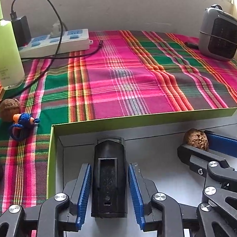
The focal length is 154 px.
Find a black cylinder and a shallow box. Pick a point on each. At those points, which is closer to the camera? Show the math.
Black cylinder: at (109, 176), depth ≈ 10.7 cm
Shallow box: at (149, 118), depth ≈ 13.1 cm
Comparison: 10.7 < 13.1
Closer to the camera: black cylinder
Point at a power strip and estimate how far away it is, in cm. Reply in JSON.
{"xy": [72, 44], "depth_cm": 26.4}
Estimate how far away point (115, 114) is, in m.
0.174
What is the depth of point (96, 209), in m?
0.096
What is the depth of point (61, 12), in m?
0.346
